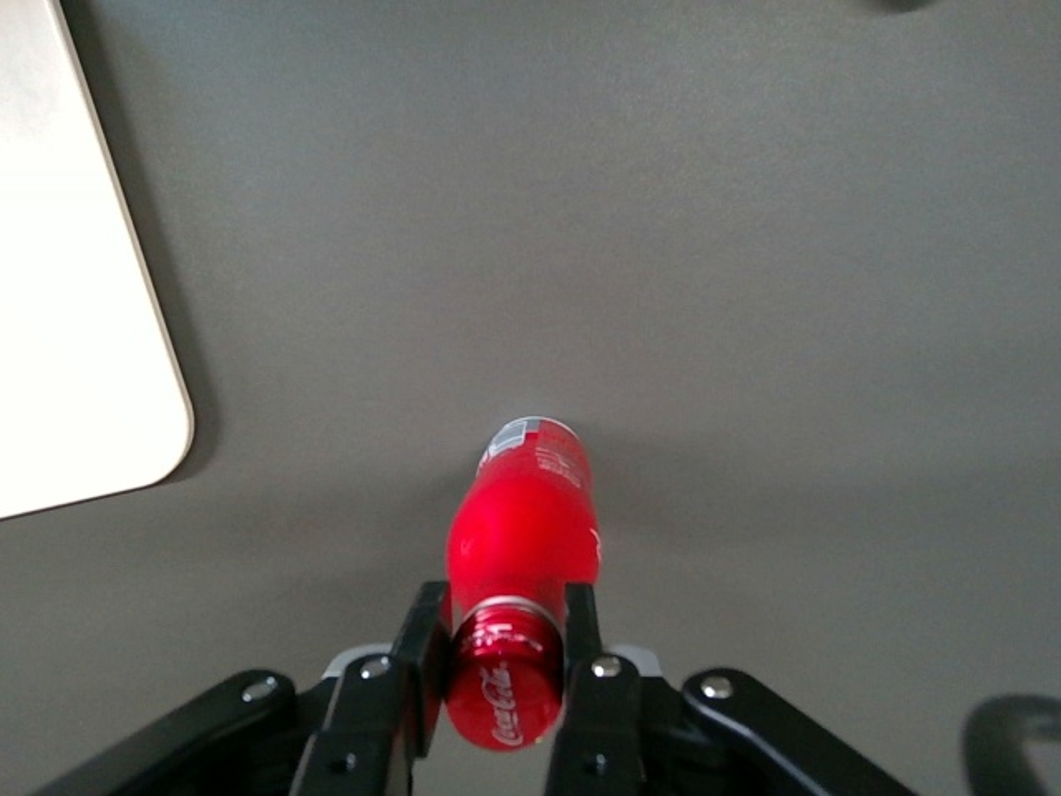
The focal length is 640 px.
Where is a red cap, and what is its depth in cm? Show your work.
Location: (506, 667)
Edge pixels: (503, 602), (503, 750)
Apparent size = 750 - 602 = 148 px
Actual size ≈ 3.1 cm
Distance = focal length × actual size / apparent size = 640 × 3.1 / 148 = 13.4 cm
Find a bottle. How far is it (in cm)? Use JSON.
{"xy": [524, 539], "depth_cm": 18.3}
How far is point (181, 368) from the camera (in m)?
0.302
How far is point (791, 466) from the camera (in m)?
0.306
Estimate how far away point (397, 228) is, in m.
0.291
